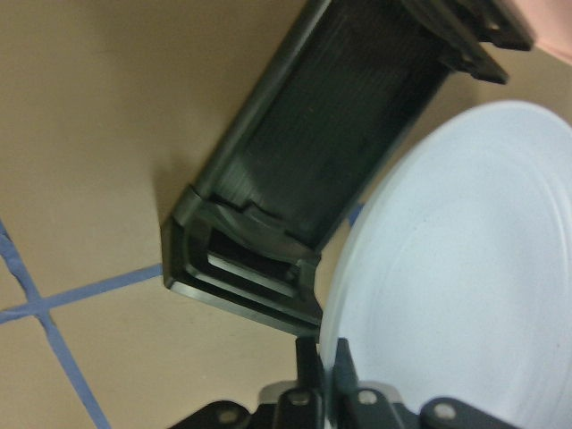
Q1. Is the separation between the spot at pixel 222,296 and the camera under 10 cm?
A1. No.

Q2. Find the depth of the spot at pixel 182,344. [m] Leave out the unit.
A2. 0.337

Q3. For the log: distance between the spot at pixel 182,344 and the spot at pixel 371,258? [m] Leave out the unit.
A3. 0.222

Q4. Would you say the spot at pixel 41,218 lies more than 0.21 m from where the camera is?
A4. Yes.

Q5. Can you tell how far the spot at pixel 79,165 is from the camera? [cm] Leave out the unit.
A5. 25.7

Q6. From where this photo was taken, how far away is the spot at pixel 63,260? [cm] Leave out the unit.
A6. 27.7

